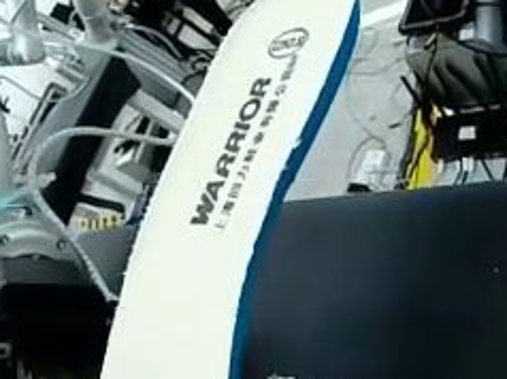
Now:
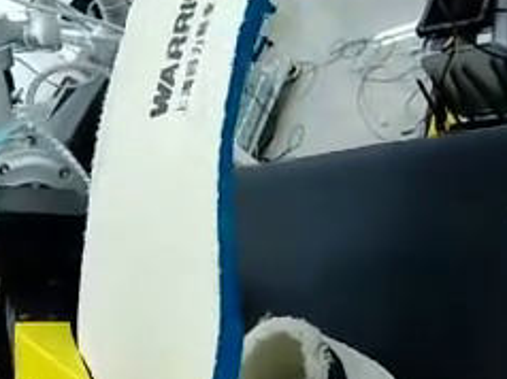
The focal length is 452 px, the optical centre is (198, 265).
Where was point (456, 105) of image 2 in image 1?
[442, 98]
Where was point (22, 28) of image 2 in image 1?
[6, 46]
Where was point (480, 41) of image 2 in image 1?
[462, 37]
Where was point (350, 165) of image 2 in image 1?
[341, 213]
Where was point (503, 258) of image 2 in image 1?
[479, 316]
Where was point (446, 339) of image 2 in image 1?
out of view
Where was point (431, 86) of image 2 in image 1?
[415, 81]
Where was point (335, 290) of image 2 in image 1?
[332, 337]
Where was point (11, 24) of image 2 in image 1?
out of view
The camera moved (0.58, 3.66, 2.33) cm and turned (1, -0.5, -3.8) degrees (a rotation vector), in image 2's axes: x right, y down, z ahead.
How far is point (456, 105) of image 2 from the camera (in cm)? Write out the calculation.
In image 1: (442, 98)
Lens distortion: too large to triangulate
Estimated depth ≈ 91.4 cm
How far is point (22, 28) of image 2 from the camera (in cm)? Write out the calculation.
In image 1: (6, 46)
Lens distortion: too large to triangulate
Estimated depth ≈ 121.1 cm
